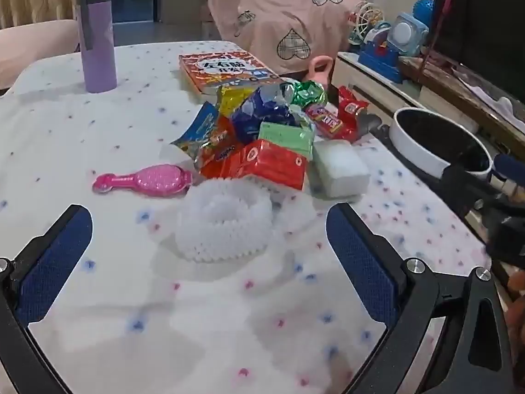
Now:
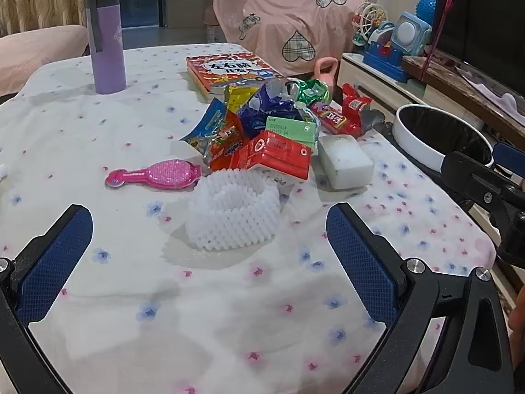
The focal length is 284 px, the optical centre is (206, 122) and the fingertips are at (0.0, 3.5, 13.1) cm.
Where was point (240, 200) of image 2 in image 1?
[231, 211]
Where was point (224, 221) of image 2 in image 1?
[214, 232]
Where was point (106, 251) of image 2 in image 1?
[93, 260]
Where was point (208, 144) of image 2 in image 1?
[199, 149]
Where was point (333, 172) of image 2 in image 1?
[328, 179]
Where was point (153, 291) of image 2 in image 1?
[141, 304]
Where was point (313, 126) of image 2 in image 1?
[308, 132]
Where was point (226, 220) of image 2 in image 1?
[217, 231]
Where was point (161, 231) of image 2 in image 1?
[150, 239]
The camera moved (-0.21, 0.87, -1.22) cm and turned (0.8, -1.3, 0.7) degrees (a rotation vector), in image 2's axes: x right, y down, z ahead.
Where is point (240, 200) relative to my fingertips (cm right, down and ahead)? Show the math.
Same point in image 1: (231, 211)
Lens distortion: too large to triangulate
Estimated depth: about 21.6 cm
Right of the camera: about 2.7 cm
Down from the camera: about 6.1 cm
Offset = (right, down, depth) - fingertips = (2.7, 6.1, 21.6) - (0.0, 3.5, 13.1) = (2.7, 2.6, 8.5) cm
Is that point where the fingertips would close? no
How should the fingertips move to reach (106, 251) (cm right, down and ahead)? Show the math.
Same point in image 1: (93, 260)
Lens distortion: too large to triangulate
Estimated depth: about 21.8 cm
Right of the camera: about -8.8 cm
Down from the camera: about 11.2 cm
Offset = (right, down, depth) - fingertips = (-8.8, 11.2, 21.8) - (0.0, 3.5, 13.1) = (-8.8, 7.7, 8.7) cm
Is that point where the fingertips would close? no
